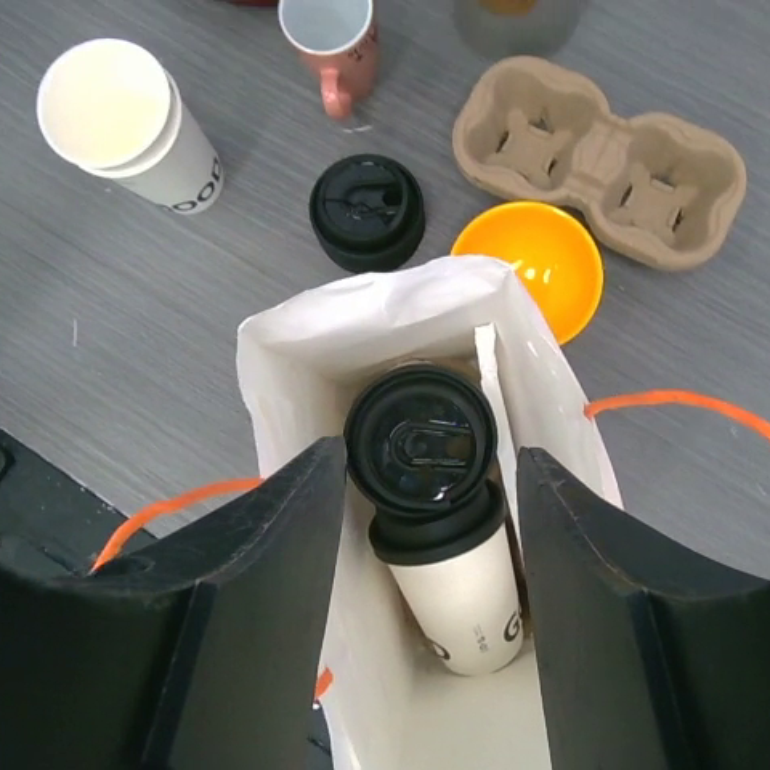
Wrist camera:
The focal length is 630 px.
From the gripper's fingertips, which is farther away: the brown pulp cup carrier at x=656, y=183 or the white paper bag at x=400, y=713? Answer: brown pulp cup carrier
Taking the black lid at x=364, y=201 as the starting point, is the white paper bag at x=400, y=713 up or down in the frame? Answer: down
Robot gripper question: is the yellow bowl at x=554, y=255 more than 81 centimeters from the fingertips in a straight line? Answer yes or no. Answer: no
